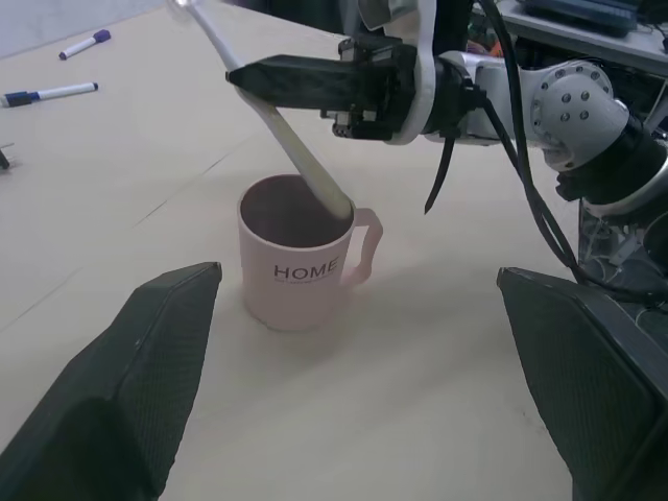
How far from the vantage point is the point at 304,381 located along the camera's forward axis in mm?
301

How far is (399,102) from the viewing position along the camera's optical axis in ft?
0.789

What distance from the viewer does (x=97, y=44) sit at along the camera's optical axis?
0.652 meters

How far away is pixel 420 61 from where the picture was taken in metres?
0.232

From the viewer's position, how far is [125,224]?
39.3 cm

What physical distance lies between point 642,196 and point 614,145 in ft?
0.141

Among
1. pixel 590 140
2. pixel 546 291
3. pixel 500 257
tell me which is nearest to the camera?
pixel 546 291

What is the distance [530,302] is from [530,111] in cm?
23.6

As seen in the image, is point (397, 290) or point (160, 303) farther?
point (397, 290)

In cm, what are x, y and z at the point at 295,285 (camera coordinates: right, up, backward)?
(-2.6, -2.3, -28.3)

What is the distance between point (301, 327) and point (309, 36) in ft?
2.063

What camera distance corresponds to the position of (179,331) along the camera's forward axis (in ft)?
0.243

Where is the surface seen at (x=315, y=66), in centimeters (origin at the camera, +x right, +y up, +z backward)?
(-1.0, 10.2, -22.5)

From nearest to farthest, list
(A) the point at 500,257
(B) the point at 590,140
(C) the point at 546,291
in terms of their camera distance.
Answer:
(C) the point at 546,291, (B) the point at 590,140, (A) the point at 500,257

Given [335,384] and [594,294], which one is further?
[335,384]

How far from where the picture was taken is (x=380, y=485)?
260 millimetres

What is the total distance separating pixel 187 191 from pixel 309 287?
218 mm

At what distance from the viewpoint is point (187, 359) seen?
7.8cm

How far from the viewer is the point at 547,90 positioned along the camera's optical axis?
27.2 cm

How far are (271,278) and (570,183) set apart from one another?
0.233 m

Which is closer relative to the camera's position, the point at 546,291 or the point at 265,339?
the point at 546,291

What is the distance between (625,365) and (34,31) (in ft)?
2.473

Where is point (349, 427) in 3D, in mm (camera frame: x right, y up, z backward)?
(11, -122, -283)
